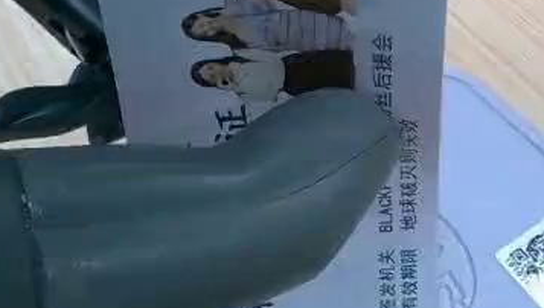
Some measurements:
How far would I have to move to get from the surface at [499, 291] to the surface at [517, 299] in a straight line? No need to be exact.
5 mm
What's the as-the-crow-flies distance from the surface at [407, 293] to the surface at [509, 256]? No need to be exact.
35 mm
Depth of the surface at [492, 288] from the viewer? No need to be exact.
165 mm
